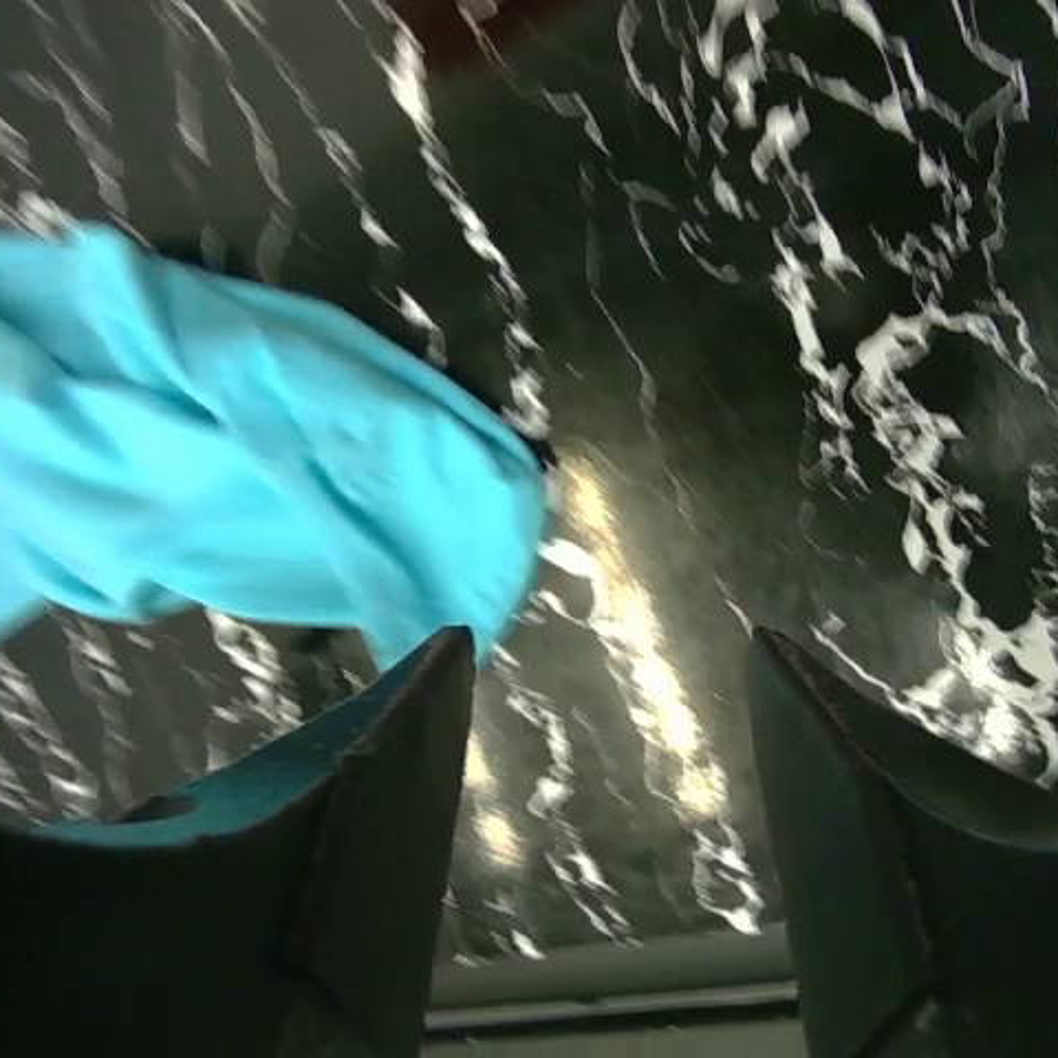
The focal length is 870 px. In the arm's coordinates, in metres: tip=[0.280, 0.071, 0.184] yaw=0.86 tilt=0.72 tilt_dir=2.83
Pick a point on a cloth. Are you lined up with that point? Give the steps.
Cloth: pixel (146, 435)
Where the gripper would land if lowered vertically: (769, 494)
Offset right in the image ≈ -0.235 m
Offset up in the image ≈ 0.021 m
Image right, in the arm's axes = (cos(yaw), sin(yaw)) = (cos(0.86), sin(0.86)) = (0.652, 0.758)
Image up, in the arm's axes = (-sin(yaw), cos(yaw)) = (-0.758, 0.652)
Move = offset right × image right + offset up × image up = -0.235 × (0.652, 0.758) + 0.021 × (-0.758, 0.652) = (-0.169, -0.164) m
Target = tip + move = (0.280, 0.071) + (-0.169, -0.164) = (0.111, -0.093) m
Distance to move = √((-0.169)² + (-0.164)²) = 0.235 m
Lined up (within 0.02 m)? 0.235 ≥ 0.02, so no
